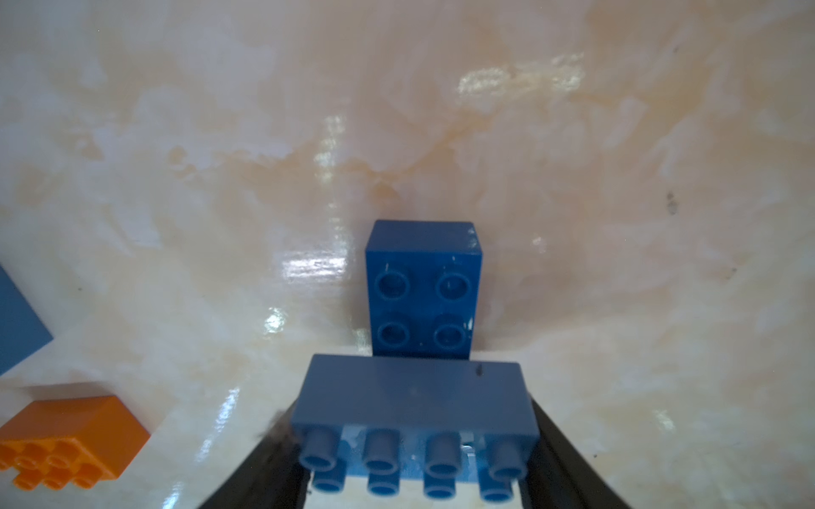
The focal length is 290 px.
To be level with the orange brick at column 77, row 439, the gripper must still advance 1.0 cm.
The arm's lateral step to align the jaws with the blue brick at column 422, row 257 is 0.3 cm right.
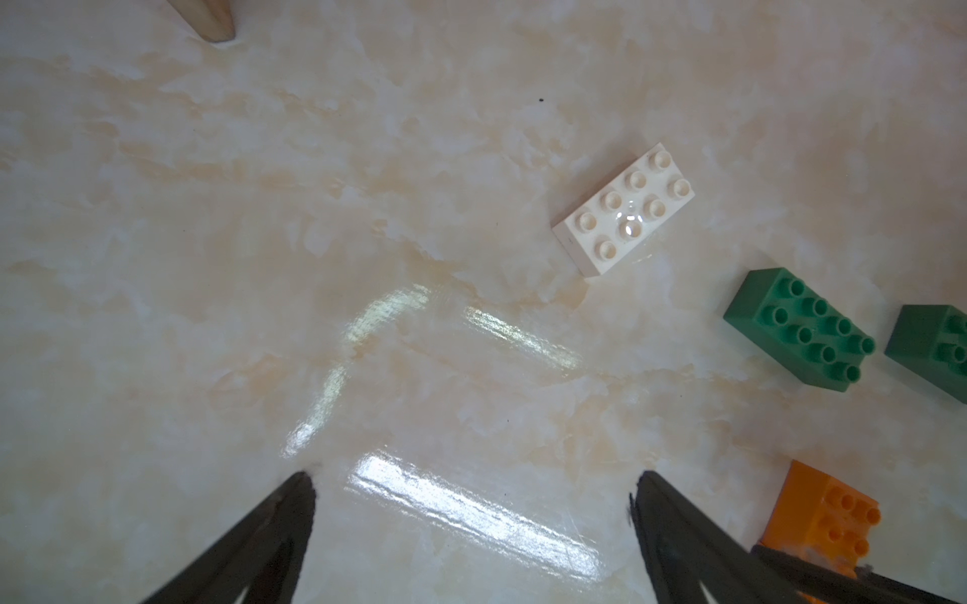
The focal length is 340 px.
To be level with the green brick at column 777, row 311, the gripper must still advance 8.9 cm.
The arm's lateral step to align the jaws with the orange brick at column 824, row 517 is 17.9 cm right.
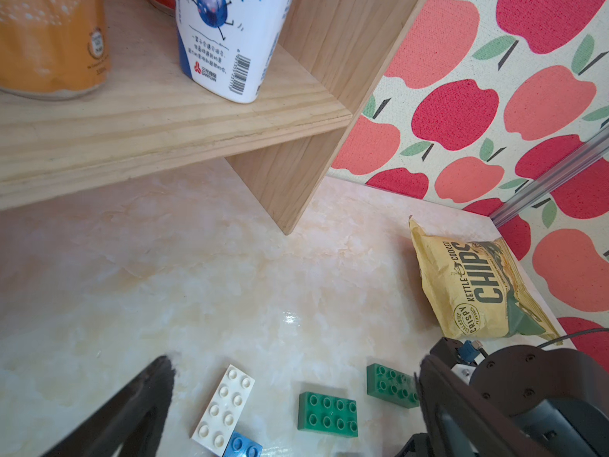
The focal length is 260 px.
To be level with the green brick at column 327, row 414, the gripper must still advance 9.9 cm.
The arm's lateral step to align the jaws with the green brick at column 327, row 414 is 3.1 cm right.
